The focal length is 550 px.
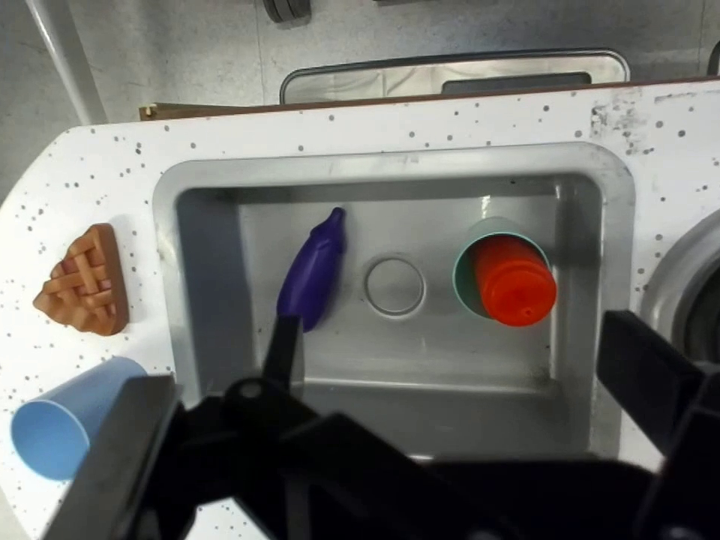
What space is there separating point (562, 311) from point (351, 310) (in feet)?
0.452

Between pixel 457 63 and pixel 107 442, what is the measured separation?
0.356 m

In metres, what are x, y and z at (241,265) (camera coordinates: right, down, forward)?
(-0.084, -0.003, 0.388)

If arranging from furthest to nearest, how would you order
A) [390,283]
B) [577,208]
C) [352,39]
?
[352,39] > [390,283] > [577,208]

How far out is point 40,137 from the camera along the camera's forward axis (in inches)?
38.62

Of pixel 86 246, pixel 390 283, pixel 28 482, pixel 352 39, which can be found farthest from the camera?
pixel 352 39

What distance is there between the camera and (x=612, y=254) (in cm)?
25.7

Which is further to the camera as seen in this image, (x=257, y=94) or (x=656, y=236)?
(x=257, y=94)

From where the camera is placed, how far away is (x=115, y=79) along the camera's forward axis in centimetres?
92.1

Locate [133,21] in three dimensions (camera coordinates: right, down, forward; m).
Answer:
(-0.364, -0.400, 0.887)

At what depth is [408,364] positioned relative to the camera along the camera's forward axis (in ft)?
1.247

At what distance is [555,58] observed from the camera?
0.362 metres

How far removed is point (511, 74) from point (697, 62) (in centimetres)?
51.9

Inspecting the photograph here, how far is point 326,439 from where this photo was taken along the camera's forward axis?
91 mm

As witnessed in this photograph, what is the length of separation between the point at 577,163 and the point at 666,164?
0.038 metres

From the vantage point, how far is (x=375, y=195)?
0.357 metres

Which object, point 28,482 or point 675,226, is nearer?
point 675,226

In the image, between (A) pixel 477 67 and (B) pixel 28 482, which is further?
(B) pixel 28 482

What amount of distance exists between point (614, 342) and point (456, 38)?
2.420ft

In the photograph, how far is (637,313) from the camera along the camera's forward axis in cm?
26.5

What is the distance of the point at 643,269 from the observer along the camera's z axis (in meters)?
0.259

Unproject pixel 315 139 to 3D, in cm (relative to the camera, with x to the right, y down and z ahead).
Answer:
(-2.3, -6.9, 29.0)

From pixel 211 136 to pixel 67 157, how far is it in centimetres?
9.7
